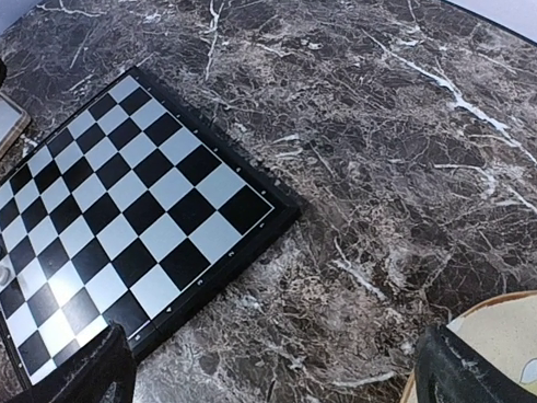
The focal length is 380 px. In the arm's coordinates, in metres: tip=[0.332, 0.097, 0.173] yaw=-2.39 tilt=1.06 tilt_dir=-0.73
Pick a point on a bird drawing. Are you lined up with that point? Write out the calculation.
Bird drawing: at (535, 373)
Where the gripper would land if lowered vertically: (313, 371)
Error right in the picture ≈ 0.154 m
Error up in the picture ≈ -0.027 m
Picture right, in the arm's axes = (cos(yaw), sin(yaw)) = (cos(-2.39), sin(-2.39)) = (-0.731, -0.683)
Picture up, in the arm's axes = (-sin(yaw), cos(yaw)) = (0.683, -0.731)
Move = error right · picture right + error up · picture up = 0.154 · (-0.731, -0.683) + (-0.027) · (0.683, -0.731) = (-0.131, -0.085) m
Goal = tip + move = (0.332, 0.097) + (-0.131, -0.085) = (0.201, 0.012) m
Distance to move = √((-0.131)² + (-0.085)²) = 0.156 m
Lined up (within 0.02 m)? 0.156 ≥ 0.02, so no
